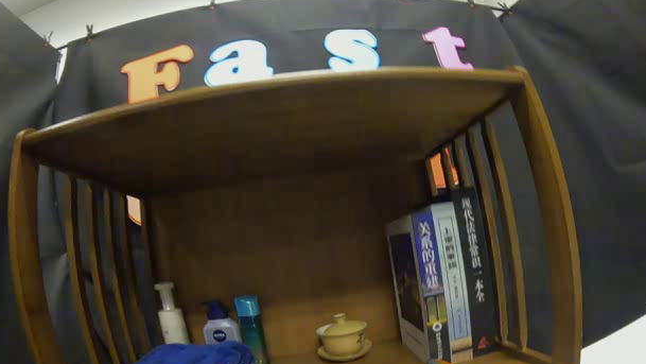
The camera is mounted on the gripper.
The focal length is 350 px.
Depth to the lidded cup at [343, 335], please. About 51.5cm
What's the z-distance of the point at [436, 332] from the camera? About 41.4cm
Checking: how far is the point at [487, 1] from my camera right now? About 166.5cm
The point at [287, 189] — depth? About 71.3cm
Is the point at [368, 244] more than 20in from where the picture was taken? Yes
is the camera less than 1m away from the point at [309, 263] Yes
